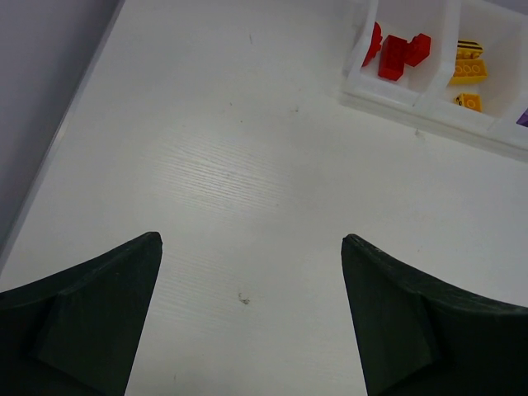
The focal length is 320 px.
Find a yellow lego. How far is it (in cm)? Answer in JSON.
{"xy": [470, 70], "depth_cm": 49.4}
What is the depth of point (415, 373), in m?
0.077
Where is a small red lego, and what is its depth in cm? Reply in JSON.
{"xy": [376, 47], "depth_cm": 47.1}
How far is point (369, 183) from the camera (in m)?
0.456
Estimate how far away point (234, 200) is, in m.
0.426
